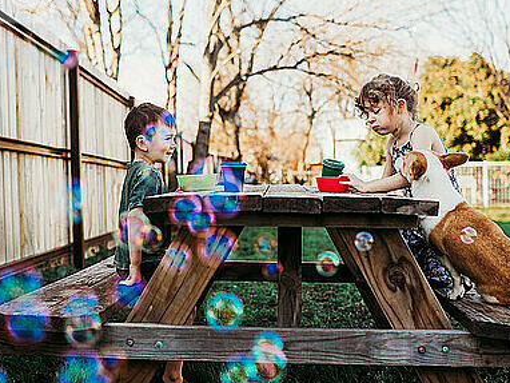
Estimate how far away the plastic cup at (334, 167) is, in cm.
280.3
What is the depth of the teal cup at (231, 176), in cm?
262.9
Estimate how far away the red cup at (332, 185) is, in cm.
277.7
